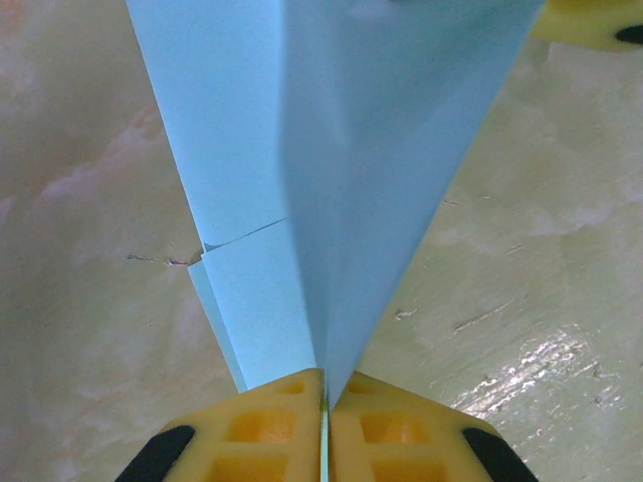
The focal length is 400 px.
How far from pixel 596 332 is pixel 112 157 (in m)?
0.145

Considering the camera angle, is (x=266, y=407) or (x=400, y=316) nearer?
(x=266, y=407)

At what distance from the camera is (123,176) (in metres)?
0.116

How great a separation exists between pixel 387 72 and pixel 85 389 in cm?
12.7

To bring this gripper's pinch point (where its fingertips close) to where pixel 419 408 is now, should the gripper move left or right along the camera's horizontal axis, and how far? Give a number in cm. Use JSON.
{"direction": "right", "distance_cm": 1.7}

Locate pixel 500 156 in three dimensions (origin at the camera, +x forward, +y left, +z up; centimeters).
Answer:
(11.0, -5.0, 2.4)

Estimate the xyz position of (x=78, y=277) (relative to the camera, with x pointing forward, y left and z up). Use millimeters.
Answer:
(114, 71, -11)

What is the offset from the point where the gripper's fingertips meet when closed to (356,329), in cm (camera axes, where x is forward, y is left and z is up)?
(1.4, -0.8, 0.5)

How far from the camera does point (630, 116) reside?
0.357 ft

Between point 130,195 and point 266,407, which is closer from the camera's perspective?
point 266,407

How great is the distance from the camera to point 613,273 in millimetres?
106

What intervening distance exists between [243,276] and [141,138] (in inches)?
2.03

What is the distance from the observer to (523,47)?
0.369 ft

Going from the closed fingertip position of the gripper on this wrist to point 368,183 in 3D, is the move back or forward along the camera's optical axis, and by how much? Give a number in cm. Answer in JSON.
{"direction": "forward", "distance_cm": 1.9}

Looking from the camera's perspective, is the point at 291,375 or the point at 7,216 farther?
the point at 7,216

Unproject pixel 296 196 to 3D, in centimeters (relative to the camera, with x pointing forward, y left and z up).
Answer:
(11.3, 0.7, 1.3)

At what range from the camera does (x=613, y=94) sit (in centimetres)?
11.0

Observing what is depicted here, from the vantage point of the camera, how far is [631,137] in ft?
0.356

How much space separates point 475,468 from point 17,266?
12.9cm

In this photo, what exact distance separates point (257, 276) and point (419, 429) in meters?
0.060

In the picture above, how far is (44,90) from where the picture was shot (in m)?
0.119

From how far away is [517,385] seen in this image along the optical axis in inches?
4.15

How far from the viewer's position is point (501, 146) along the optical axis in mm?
110

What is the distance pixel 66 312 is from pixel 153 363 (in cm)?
3.0

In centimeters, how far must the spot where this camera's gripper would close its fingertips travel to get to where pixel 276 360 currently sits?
1.9
